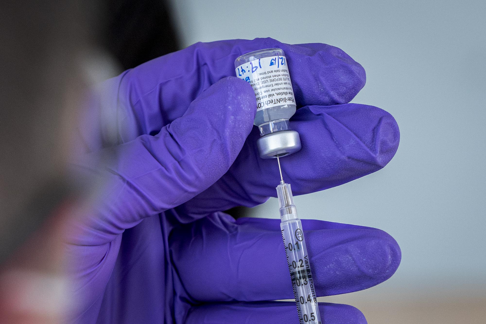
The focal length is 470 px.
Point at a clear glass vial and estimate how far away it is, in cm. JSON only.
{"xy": [272, 105], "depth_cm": 14.2}
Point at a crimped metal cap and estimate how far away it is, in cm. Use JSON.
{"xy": [278, 144], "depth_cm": 14.2}
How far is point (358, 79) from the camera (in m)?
0.15
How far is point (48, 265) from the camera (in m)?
0.12
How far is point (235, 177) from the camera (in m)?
0.17
